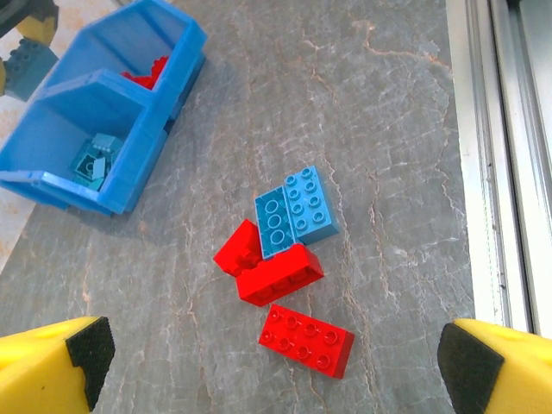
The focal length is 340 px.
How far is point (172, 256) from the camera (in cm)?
37.6
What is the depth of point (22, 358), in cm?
6.6
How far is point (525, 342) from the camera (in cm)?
7.4
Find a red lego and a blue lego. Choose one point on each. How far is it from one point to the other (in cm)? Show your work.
Red lego: pixel (313, 342), depth ≈ 23.5 cm
Blue lego: pixel (313, 217), depth ≈ 27.8 cm
Gap in the image plane ≈ 8.6 cm
Depth gap = 27.8 − 23.5 = 4.3 cm
Straight-line distance = √(gap in the image plane² + depth gap²) = √(8.6² + 4.3²) = 9.6 cm
